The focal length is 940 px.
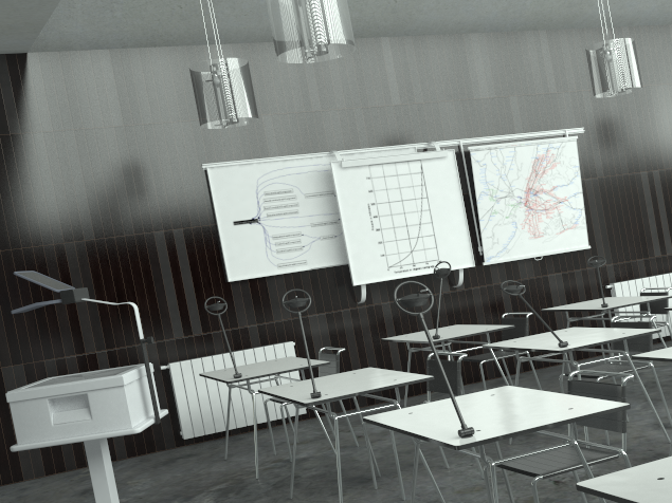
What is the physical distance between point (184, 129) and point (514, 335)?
3.18m

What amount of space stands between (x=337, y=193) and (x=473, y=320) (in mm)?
1807

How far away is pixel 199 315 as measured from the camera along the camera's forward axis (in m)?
7.80

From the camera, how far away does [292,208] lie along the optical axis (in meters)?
8.09

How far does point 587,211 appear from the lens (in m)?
9.14

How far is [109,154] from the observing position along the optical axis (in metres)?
7.67

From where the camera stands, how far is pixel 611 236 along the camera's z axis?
30.2 feet

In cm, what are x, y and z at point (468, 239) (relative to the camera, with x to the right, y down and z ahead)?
(120, -11, 842)

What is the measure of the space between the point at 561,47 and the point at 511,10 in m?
0.86

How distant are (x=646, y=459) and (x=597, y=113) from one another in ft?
16.8

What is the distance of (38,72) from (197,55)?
1259 millimetres

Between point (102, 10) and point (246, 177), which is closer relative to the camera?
point (102, 10)

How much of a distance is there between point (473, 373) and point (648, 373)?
1.65m

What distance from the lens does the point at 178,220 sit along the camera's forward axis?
25.6 feet

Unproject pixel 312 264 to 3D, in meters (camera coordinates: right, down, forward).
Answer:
(-0.20, 0.12, 8.11)

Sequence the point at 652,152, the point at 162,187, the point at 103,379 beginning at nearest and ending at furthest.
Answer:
the point at 103,379 < the point at 162,187 < the point at 652,152

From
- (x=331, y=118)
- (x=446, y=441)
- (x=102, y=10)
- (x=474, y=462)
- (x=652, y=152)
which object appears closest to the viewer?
(x=446, y=441)

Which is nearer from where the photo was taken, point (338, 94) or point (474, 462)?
point (474, 462)

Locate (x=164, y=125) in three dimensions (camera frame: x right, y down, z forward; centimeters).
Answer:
(-139, -103, 783)

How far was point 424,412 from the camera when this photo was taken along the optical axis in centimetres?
373

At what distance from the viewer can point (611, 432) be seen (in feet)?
18.7

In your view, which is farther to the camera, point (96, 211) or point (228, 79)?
point (96, 211)

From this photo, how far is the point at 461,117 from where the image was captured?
8.77m
